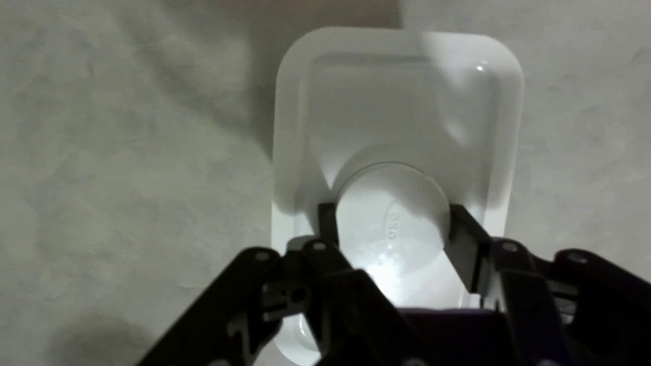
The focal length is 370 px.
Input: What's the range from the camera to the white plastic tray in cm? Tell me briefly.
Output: Close to 15.8 cm.
